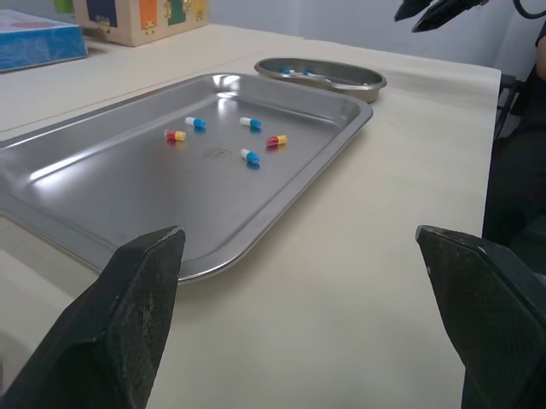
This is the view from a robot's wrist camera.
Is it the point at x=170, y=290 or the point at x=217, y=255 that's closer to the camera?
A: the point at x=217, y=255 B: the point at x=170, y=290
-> B
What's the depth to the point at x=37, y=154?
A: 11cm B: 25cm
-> B
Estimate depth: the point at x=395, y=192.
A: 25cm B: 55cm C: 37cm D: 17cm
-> A
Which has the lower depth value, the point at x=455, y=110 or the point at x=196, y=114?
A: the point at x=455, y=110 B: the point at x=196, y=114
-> B
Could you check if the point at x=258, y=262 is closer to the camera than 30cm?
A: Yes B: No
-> A
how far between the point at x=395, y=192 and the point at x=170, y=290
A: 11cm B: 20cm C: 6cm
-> B
